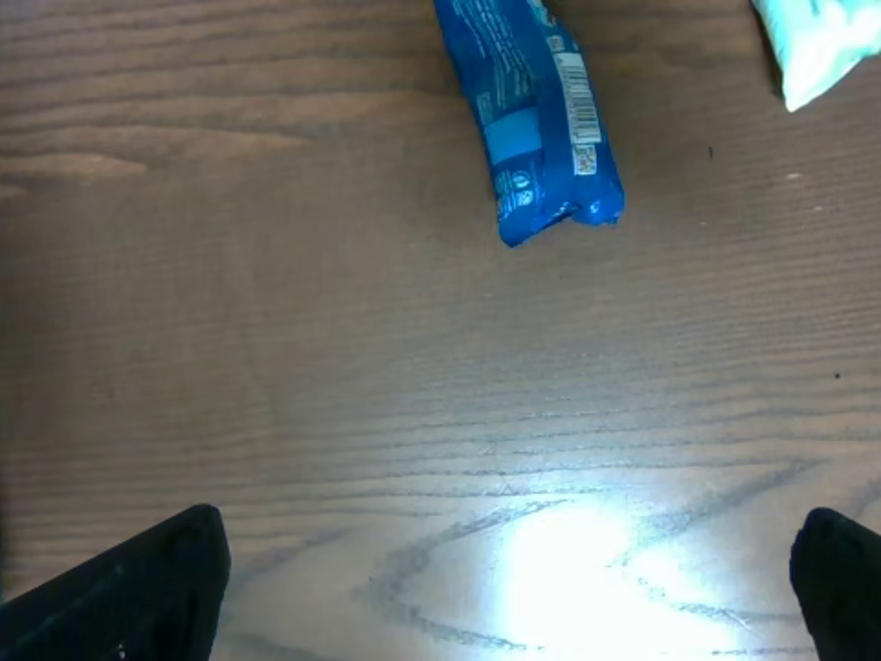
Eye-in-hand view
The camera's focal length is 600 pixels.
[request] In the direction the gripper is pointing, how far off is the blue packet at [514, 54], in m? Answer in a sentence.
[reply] Ignoring sideways offset, the blue packet at [514, 54] is ahead of the fingertips along the tool axis by 0.186 metres.
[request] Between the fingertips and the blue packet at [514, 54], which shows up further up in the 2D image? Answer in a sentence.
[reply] The blue packet at [514, 54] is further up in the 2D image.
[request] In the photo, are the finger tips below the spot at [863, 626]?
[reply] No.
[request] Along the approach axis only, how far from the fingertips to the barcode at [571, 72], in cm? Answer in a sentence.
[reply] Only counting the approach direction, the barcode at [571, 72] is forward of the fingertip plane by 18.3 centimetres.
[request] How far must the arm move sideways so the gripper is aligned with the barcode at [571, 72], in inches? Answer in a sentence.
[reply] I need to move sideways to line up with the barcode at [571, 72], and the move is 1.0 inches to the right.
